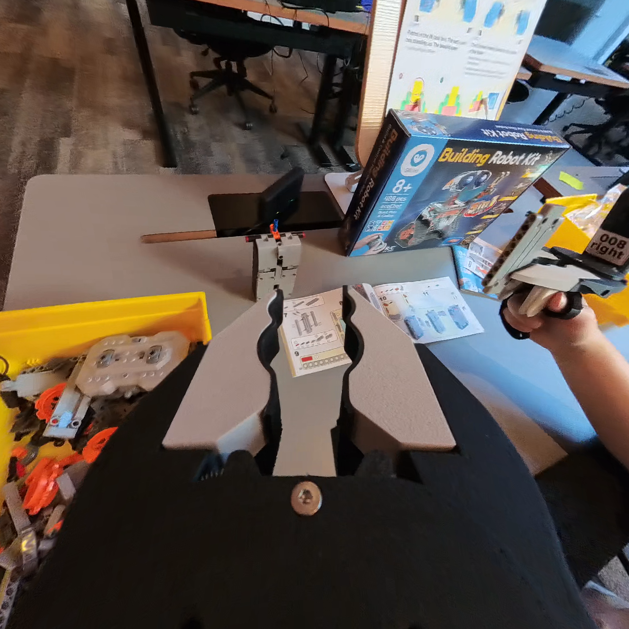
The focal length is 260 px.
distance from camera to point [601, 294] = 10.4 inches
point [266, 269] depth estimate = 13.8 inches
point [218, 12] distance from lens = 44.0 inches
